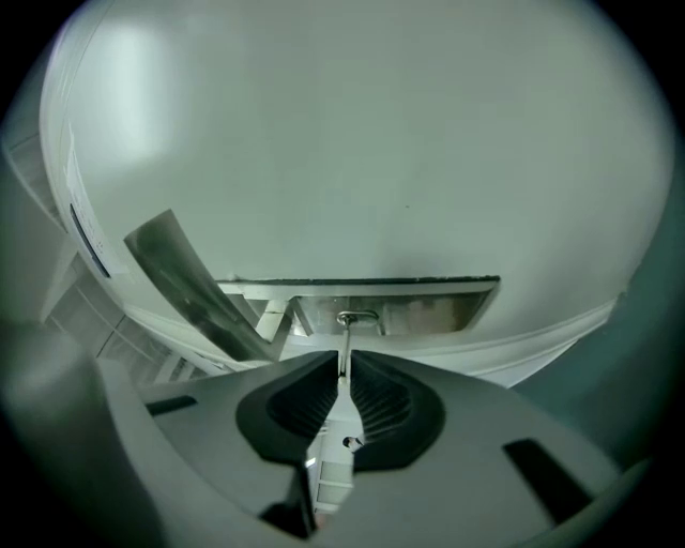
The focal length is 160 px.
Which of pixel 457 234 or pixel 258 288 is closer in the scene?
pixel 457 234

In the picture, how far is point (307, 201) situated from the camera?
0.309 ft

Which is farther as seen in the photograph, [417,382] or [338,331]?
[338,331]

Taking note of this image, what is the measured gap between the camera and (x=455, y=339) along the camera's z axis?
0.186 meters

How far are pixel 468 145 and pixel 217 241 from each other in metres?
0.191

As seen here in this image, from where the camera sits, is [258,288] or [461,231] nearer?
[461,231]

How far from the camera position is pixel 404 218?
0.312 ft

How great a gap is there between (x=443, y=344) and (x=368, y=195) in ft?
0.725

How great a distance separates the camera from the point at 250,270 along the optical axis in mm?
136

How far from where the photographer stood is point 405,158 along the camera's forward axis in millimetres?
73

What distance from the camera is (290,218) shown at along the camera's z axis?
0.102 m

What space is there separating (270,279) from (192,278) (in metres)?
0.077

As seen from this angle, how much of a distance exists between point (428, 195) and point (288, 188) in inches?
3.31

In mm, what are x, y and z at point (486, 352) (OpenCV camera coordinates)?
(242, 138, 203)

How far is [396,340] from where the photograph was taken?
18.9 cm

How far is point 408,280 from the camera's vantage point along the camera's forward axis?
0.124m

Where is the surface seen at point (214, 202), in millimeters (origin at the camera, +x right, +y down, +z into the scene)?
(-95, -51, 96)

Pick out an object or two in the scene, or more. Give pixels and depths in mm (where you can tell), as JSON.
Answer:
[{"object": "keyhole", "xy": [356, 317], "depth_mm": 142}, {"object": "lock plate", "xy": [428, 305], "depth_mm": 127}, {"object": "key", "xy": [344, 338]}]
